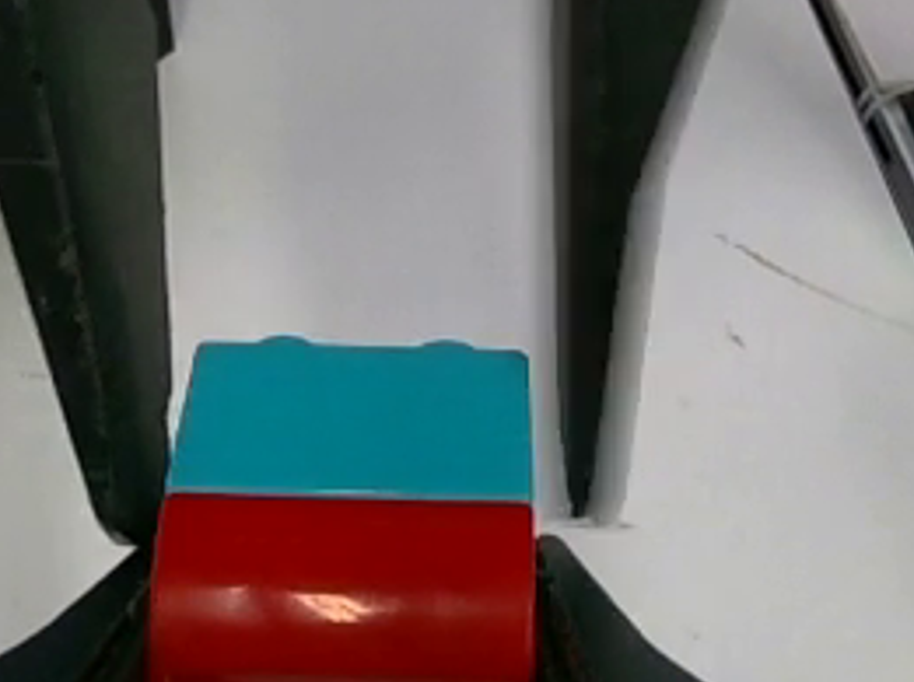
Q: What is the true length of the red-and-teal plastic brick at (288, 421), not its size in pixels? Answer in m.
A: 0.032 metres
